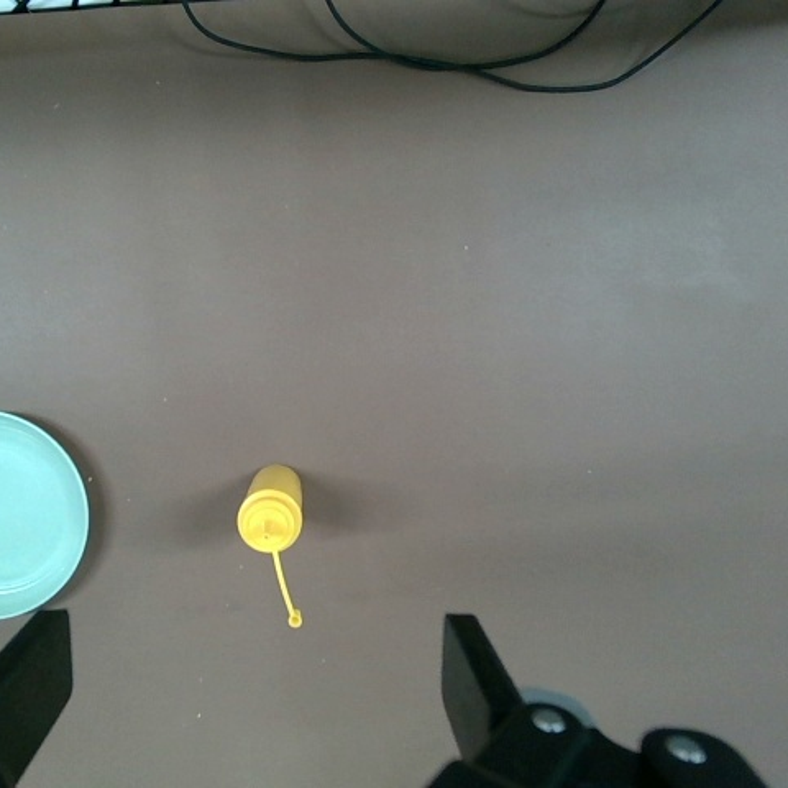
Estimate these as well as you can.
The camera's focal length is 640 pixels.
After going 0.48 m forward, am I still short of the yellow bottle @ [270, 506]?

nope

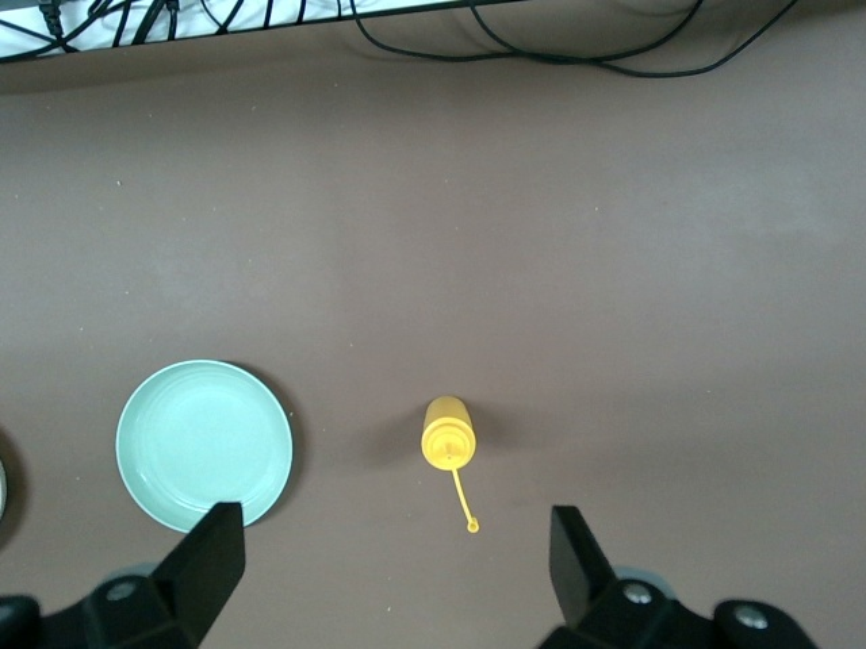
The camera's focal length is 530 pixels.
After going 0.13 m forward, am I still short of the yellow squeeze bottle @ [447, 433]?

yep

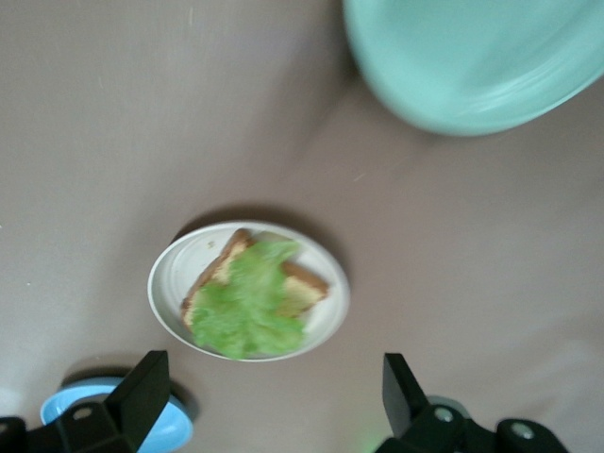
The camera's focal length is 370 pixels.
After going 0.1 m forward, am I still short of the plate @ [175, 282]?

yep

